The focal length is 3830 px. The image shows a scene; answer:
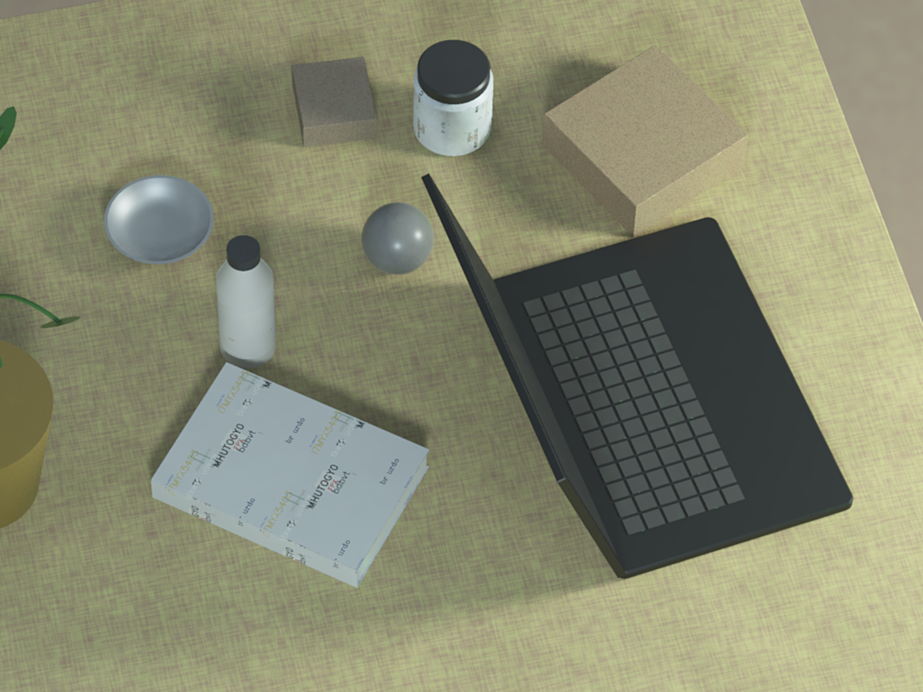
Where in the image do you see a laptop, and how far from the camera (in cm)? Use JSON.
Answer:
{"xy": [657, 394], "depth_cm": 345.8}

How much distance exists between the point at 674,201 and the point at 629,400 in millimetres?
224

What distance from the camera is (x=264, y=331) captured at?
3443mm

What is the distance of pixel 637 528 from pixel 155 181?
1.883ft

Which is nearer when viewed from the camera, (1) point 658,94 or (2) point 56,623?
(2) point 56,623

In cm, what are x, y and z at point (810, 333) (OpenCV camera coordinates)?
(32.0, -1.2, 351.4)

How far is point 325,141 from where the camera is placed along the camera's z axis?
361.7 cm

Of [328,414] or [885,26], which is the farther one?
[885,26]

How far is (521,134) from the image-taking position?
3634 mm

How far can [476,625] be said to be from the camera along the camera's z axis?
131.35 inches

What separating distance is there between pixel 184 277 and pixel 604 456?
432mm

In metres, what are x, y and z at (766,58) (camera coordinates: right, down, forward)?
(0.294, -0.278, 3.691)

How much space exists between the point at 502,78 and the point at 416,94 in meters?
0.132

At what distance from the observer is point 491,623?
3337mm

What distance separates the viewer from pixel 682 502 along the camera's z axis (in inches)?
133.65

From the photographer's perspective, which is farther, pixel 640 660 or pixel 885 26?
pixel 885 26

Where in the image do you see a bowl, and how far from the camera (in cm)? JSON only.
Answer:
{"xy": [158, 219], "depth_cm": 356.6}

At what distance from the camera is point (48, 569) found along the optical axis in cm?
335.9

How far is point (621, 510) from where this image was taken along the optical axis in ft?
11.118
